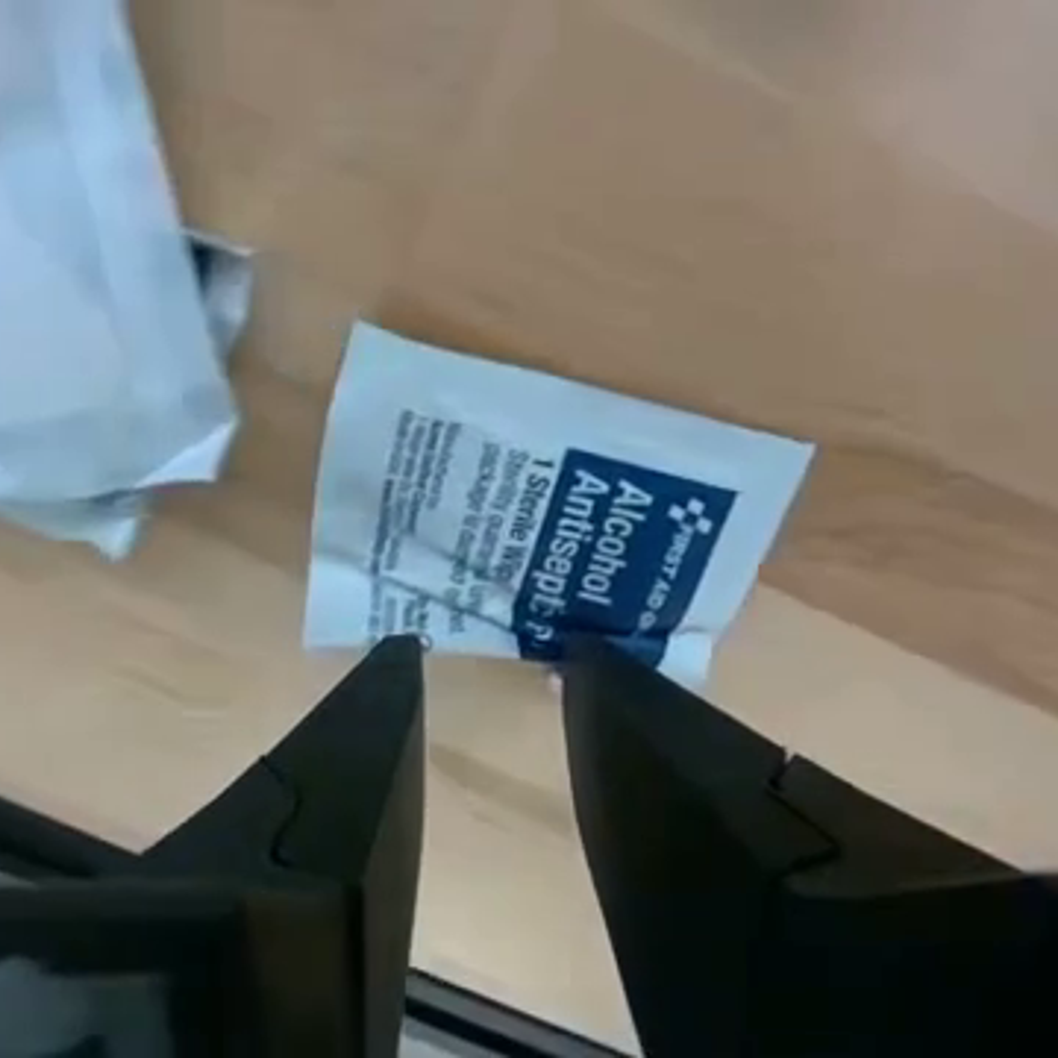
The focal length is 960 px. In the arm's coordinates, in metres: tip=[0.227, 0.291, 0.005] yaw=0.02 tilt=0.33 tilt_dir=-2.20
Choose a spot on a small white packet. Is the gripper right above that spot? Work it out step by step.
Small white packet: at (542, 512)
Going straight down, the gripper lands at: (528, 631)
Gap right in the picture: about 0.000 m
Gap up in the picture: about 0.017 m
Picture right, in the arm's axes = (cos(yaw), sin(yaw)) = (cos(0.02), sin(0.02)) = (1.000, 0.020)
Picture up, in the arm's axes = (-sin(yaw), cos(yaw)) = (-0.020, 1.000)
Move = gap right * picture right + gap up * picture up = 0.000 * (1.000, 0.020) + 0.017 * (-0.020, 1.000) = (0.000, 0.017) m
Target = tip + move = (0.227, 0.291) + (0.000, 0.017) = (0.227, 0.308) m
Length of the move = sqrt(0.000^2 + 0.017^2) = 0.017 m
Lined up (within 0.02 m)? 0.017 < 0.02, so yes
